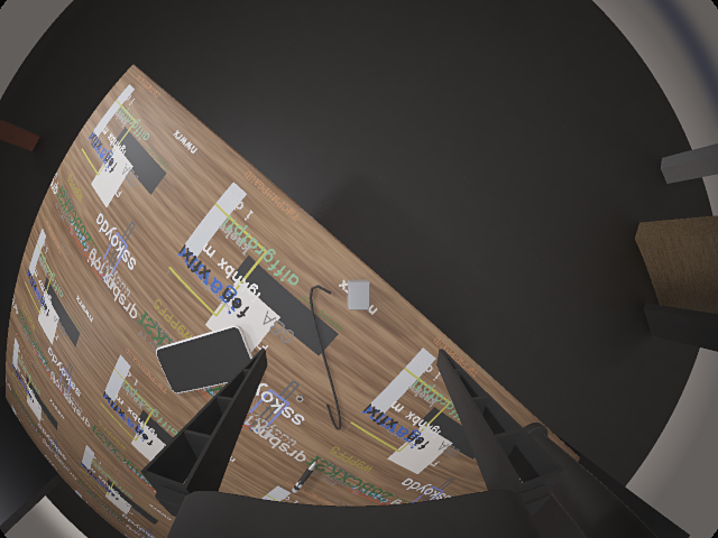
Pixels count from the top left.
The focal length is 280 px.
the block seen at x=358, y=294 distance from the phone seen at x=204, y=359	9.3 inches
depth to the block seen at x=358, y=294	12.6 inches
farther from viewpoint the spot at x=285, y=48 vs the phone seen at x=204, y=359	the spot at x=285, y=48
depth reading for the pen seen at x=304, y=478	13.7 inches
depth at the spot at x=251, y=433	13.7 inches
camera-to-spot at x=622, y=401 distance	52.0 inches
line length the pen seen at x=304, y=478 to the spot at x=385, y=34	67.5 inches
